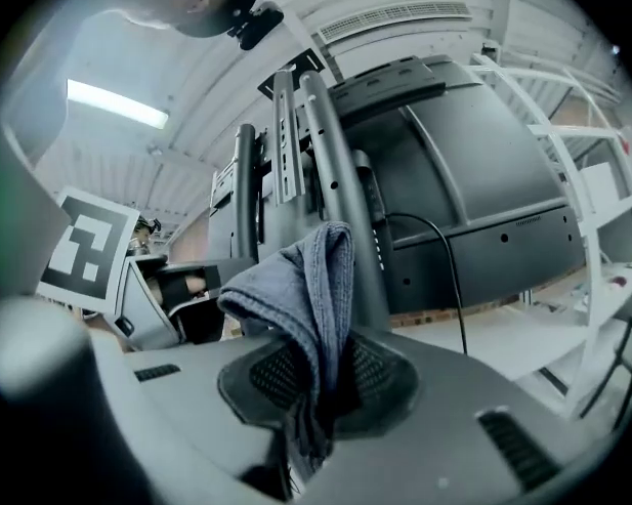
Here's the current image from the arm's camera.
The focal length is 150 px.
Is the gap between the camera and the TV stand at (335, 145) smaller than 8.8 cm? No.
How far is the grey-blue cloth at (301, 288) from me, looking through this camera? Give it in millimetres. Maybe 96 mm.
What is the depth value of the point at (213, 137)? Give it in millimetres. Close to 1537 mm.
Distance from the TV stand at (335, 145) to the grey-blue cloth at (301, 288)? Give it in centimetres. Close to 18.0 cm.
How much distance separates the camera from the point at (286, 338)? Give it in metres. Maybe 0.075 m.
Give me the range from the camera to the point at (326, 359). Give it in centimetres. Somewhere near 7.4 cm.
